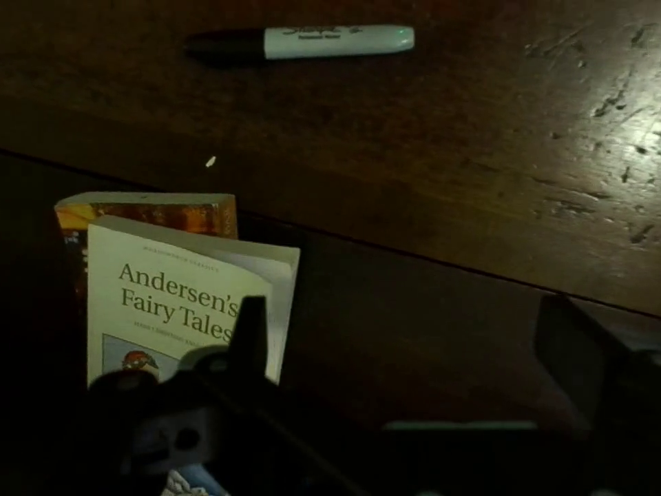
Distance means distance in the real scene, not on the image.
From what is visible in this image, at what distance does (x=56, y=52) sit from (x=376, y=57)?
206 millimetres

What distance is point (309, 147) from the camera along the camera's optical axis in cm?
31.8

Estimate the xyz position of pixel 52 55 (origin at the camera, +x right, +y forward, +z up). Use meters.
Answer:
(-0.180, 0.322, 0.124)

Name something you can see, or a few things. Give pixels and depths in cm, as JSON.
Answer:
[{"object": "white book", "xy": [173, 300], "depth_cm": 31.2}, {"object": "kinda orange-and-dark book", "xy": [170, 215], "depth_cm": 31.7}]

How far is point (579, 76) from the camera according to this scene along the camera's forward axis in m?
0.287

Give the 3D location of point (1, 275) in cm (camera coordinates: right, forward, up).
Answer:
(-25.0, 37.6, -2.1)

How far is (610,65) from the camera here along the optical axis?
283mm

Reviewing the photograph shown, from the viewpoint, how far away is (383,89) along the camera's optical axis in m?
0.303

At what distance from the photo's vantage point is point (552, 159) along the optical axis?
0.302m

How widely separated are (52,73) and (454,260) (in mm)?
288

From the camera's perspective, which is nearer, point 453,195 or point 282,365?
point 453,195

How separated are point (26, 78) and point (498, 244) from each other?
32.5cm

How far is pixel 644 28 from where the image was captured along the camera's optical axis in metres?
0.276

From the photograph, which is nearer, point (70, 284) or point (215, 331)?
point (215, 331)

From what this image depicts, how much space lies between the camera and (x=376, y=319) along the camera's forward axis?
34.7 centimetres

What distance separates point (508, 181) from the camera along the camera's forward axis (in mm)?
309

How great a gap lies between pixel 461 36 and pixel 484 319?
0.577 ft
